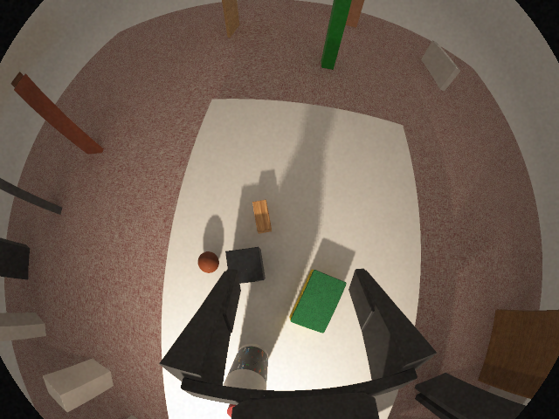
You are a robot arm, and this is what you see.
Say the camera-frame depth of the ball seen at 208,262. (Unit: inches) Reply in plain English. In camera coordinates, the ball seen at 208,262 has a depth of 13 inches.
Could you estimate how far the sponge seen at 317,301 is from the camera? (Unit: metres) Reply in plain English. Looking through the camera, the sponge seen at 317,301 is about 0.33 metres away.
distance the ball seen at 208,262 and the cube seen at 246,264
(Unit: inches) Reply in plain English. The distance from the ball seen at 208,262 to the cube seen at 246,264 is 3 inches.
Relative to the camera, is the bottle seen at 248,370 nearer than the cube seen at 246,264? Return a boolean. True
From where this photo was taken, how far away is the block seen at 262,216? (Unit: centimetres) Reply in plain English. Measured from the camera, the block seen at 262,216 is 37 centimetres away.
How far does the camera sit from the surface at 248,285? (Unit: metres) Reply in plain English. The surface at 248,285 is at a depth of 0.37 metres.
